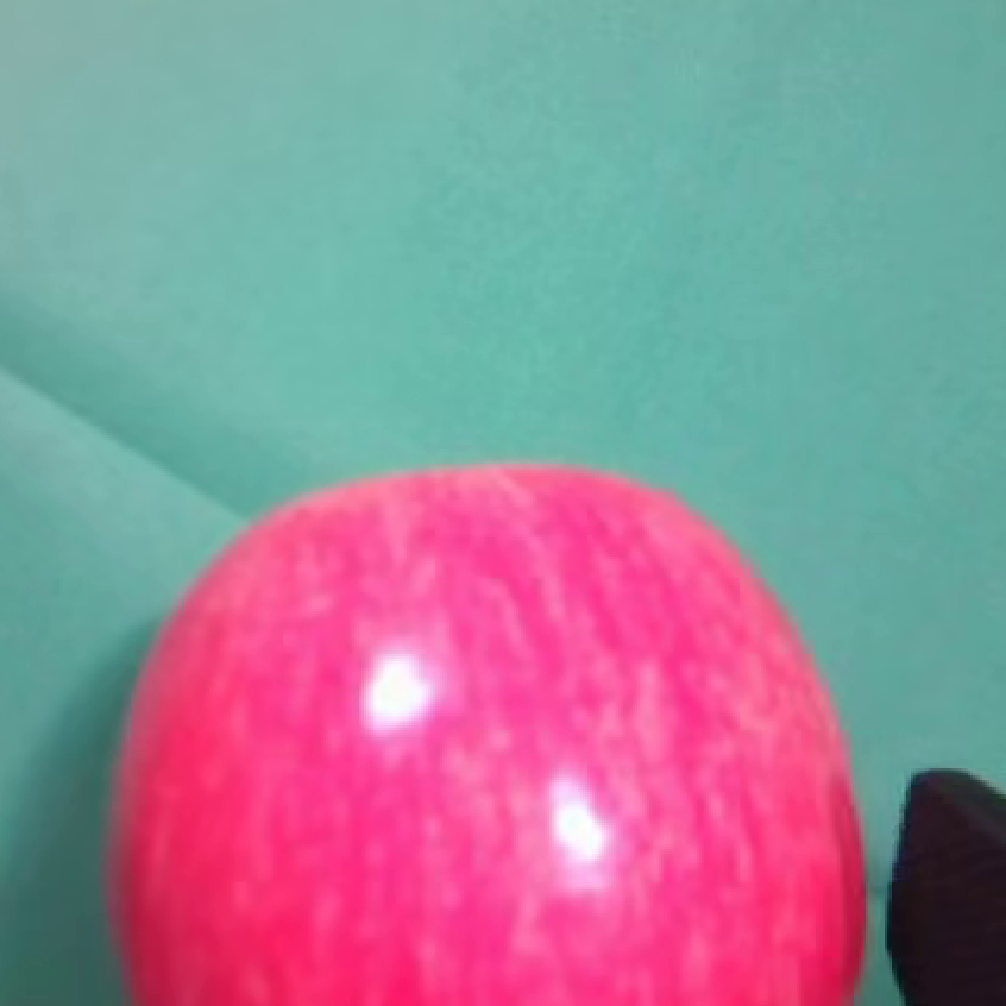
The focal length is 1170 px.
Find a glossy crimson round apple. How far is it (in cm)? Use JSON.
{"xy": [486, 831], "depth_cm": 8.8}
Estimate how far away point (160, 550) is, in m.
0.17
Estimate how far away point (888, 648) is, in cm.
16.9
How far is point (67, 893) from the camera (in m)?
0.16
